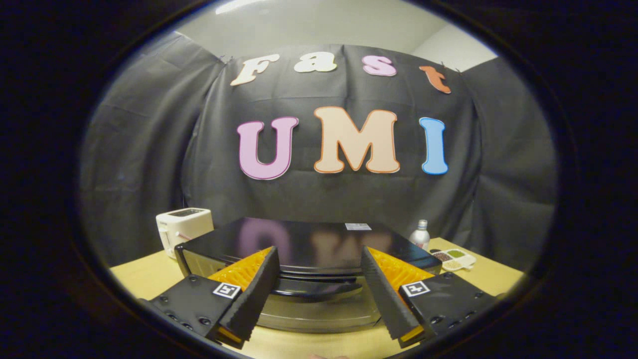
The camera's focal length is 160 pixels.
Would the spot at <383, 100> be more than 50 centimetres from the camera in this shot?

yes

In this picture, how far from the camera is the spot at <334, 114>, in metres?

0.614

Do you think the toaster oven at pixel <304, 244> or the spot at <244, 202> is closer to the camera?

toaster oven at pixel <304, 244>

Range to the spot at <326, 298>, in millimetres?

116

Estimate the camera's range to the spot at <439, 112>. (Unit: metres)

0.588

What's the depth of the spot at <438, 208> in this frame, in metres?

0.637

